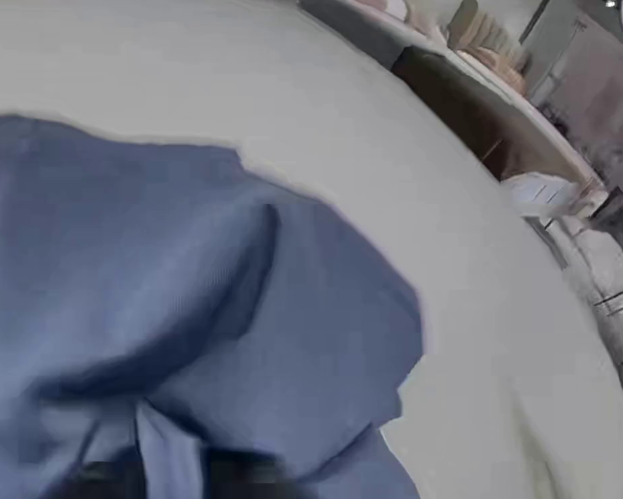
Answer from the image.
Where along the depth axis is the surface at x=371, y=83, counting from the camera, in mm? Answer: About 597 millimeters
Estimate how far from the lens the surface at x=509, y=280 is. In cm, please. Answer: About 38.0 centimeters
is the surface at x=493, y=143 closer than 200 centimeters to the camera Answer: Yep
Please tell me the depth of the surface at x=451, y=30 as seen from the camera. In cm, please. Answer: About 364.5 centimeters
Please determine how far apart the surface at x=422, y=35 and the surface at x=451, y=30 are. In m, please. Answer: About 1.324 meters
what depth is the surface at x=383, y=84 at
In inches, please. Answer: About 25.0 inches
